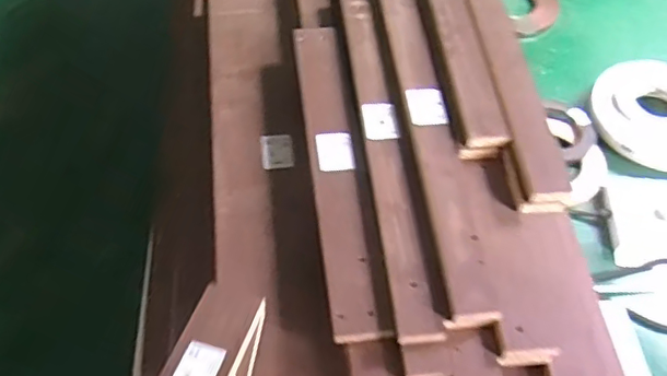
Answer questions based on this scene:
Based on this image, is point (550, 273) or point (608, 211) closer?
point (550, 273)

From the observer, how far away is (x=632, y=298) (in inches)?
62.60

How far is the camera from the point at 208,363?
645 mm

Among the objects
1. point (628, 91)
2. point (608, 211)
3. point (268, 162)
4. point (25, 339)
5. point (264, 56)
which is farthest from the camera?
point (628, 91)

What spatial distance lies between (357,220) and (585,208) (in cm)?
117.0

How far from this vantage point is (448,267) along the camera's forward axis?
68.6cm

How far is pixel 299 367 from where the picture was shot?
706mm

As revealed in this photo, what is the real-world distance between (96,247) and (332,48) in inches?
33.19

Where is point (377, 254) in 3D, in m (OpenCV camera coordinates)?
(0.051, 0.077, 0.731)

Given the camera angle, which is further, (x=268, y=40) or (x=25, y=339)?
(x=25, y=339)

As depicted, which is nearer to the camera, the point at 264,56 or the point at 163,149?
the point at 264,56

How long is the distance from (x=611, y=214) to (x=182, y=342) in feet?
4.509

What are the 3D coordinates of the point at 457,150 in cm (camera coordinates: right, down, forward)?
(15.6, -4.7, 79.5)

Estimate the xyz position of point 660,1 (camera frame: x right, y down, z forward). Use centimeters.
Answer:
(115.4, -65.7, 222.3)

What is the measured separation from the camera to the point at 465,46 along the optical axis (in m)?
0.860

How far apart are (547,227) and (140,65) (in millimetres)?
1103

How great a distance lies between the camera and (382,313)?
2.266 feet

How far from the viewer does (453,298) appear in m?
0.668

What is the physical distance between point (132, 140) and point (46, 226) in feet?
1.010

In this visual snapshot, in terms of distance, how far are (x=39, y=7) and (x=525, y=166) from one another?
5.992 ft

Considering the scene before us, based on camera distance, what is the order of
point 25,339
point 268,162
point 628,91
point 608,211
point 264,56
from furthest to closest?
point 628,91 → point 608,211 → point 25,339 → point 264,56 → point 268,162

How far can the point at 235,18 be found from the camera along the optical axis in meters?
1.059

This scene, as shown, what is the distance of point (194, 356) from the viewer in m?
0.648
